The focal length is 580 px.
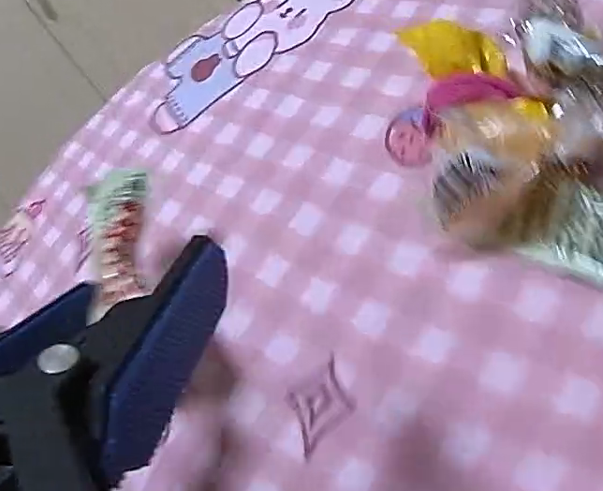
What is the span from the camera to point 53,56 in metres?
1.120

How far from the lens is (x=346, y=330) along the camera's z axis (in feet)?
0.648

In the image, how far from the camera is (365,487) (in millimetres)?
167

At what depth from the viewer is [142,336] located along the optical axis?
0.309ft

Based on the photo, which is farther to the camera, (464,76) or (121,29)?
(121,29)

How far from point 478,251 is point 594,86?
67mm

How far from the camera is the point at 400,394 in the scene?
0.177 metres

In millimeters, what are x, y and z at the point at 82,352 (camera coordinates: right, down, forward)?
(-37, 20, 92)

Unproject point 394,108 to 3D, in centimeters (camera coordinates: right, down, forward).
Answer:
(3.9, -5.8, 23.9)

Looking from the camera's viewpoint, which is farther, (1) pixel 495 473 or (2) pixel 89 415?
(1) pixel 495 473

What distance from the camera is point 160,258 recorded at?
25.9cm

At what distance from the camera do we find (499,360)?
0.546ft

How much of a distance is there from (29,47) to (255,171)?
104.3 centimetres

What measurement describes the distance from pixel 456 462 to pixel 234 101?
0.210 metres

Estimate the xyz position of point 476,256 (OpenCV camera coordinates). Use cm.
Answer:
(5.7, 0.5, 18.7)

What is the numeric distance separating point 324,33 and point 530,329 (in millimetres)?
195

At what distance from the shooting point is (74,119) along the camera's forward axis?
1.213 metres

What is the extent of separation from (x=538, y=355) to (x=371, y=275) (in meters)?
0.066

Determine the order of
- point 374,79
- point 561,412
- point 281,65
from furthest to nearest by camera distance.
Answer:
point 281,65
point 374,79
point 561,412

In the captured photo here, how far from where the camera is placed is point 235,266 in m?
0.236

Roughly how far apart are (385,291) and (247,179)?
0.302ft

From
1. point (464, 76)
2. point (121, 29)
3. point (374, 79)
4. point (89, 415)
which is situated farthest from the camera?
point (121, 29)

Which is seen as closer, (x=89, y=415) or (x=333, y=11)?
(x=89, y=415)
